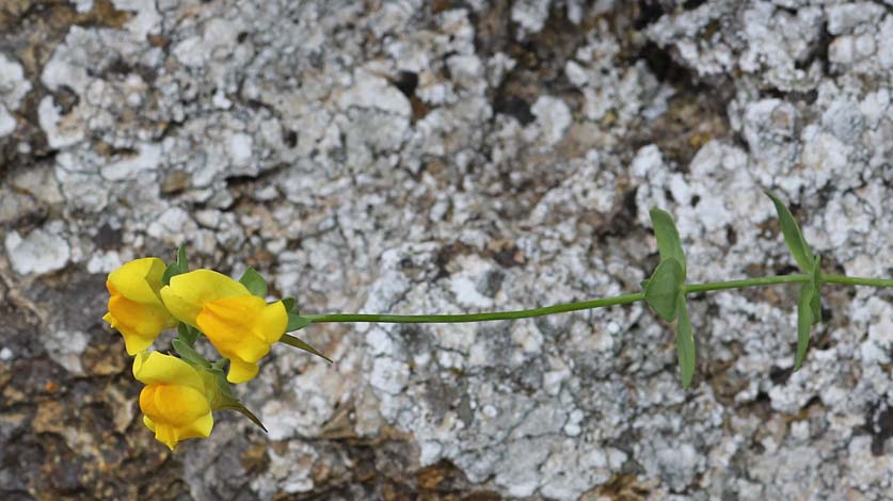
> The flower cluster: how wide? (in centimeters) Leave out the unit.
2.4
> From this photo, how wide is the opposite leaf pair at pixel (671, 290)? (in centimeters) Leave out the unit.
0.5
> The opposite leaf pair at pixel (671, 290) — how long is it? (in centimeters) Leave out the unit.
2.4
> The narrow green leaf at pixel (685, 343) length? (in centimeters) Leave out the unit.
1.2
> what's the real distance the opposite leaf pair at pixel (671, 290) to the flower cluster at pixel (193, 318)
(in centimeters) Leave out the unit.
6.2
